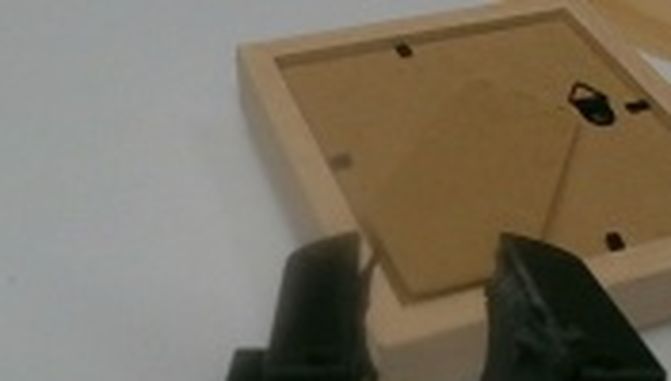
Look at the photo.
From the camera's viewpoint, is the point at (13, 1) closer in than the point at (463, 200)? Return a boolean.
False
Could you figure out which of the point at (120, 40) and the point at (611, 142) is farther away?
The point at (120, 40) lies farther out.
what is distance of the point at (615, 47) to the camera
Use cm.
26.6 cm.
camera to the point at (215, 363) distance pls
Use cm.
The camera is 20.9 cm from the point at (215, 363).
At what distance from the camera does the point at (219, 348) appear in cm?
The point at (219, 348) sits about 21.3 cm away.
